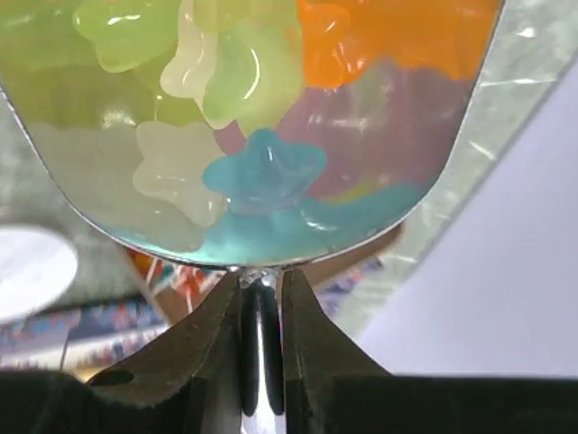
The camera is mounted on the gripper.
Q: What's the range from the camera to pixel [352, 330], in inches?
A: The camera is 27.0 in from pixel [352, 330].
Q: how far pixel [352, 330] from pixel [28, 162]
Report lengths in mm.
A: ~494 mm
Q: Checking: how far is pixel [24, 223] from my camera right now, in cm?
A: It's about 29.1 cm away.
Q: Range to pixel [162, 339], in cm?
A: Depth: 9.1 cm.
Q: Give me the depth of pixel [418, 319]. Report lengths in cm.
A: Estimated at 65.5 cm.
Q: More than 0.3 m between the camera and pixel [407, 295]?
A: Yes
